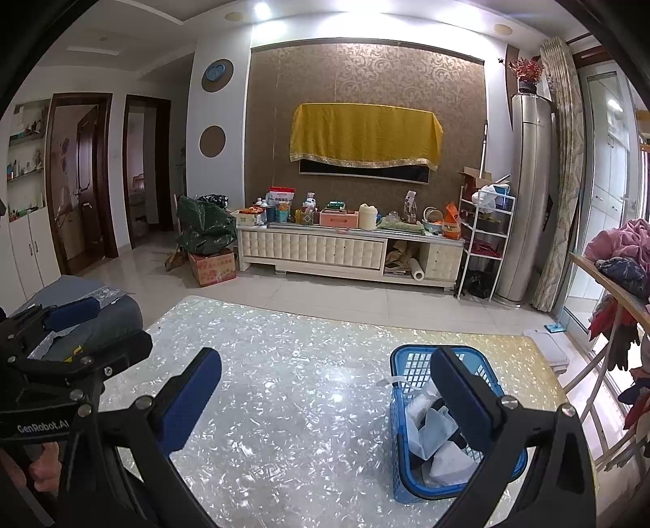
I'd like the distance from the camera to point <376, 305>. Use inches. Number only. 63.1
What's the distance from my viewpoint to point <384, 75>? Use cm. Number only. 148.0
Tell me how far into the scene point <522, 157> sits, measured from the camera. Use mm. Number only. 1262
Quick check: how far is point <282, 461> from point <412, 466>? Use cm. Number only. 20.3
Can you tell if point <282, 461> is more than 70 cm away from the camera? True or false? false
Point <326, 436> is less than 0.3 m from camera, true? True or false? false
